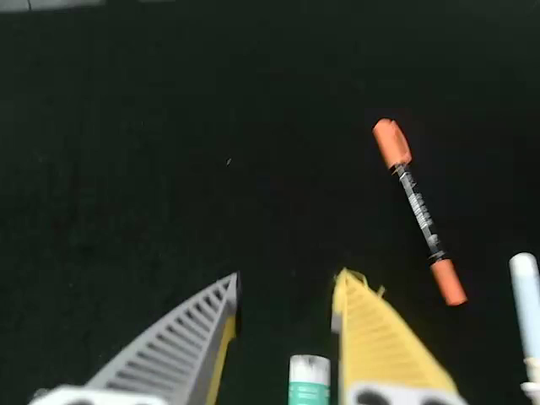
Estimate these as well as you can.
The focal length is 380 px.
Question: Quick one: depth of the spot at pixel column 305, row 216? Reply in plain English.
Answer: Depth: 26.5 cm.

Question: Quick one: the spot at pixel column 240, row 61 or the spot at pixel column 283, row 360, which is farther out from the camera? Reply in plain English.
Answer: the spot at pixel column 240, row 61

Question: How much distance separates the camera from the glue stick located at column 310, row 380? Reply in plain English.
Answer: Close to 20.7 cm.

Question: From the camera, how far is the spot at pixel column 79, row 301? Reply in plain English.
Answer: That's 23.3 cm.

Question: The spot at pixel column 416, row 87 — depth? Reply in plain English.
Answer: Approximately 33.2 cm.

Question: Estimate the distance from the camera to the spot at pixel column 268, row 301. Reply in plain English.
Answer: 23.6 cm.

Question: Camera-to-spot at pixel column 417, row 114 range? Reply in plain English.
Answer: Roughly 31.6 cm from the viewpoint.

